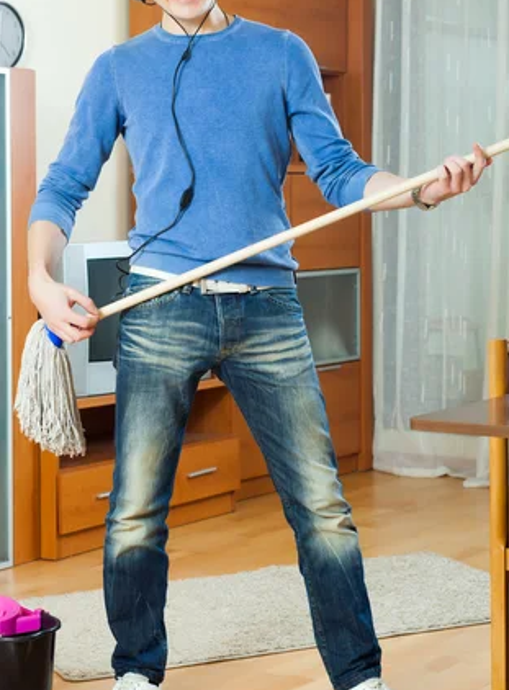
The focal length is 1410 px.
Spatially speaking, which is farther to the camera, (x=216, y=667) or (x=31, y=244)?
(x=216, y=667)

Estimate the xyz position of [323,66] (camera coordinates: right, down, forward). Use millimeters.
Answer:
(268, -1087, 5481)

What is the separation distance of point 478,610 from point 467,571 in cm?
40

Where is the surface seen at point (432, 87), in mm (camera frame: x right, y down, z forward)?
(696, -1006, 5491)

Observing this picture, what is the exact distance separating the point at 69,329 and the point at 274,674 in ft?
3.61

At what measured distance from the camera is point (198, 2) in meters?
2.49

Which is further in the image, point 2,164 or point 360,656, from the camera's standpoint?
point 2,164

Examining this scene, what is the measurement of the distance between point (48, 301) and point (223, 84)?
504 millimetres

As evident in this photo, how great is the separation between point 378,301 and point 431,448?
63 cm

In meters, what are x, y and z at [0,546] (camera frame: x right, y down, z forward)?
(-0.74, 0.59, 4.14)

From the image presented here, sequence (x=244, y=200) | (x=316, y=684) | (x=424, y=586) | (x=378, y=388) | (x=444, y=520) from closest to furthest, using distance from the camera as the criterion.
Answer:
1. (x=244, y=200)
2. (x=316, y=684)
3. (x=424, y=586)
4. (x=444, y=520)
5. (x=378, y=388)

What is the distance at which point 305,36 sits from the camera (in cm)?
538

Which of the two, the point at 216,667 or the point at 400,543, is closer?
the point at 216,667

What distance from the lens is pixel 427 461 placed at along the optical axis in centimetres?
562

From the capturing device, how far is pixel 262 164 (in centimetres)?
254

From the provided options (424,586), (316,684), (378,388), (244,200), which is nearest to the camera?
(244,200)

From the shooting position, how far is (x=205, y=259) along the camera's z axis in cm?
250

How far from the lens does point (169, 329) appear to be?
2.54 metres

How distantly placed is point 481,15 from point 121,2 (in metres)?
1.40

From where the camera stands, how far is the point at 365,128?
5.66m

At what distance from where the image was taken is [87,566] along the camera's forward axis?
13.5ft

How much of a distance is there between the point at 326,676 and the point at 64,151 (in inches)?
51.0

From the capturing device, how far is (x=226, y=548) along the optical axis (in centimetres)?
433
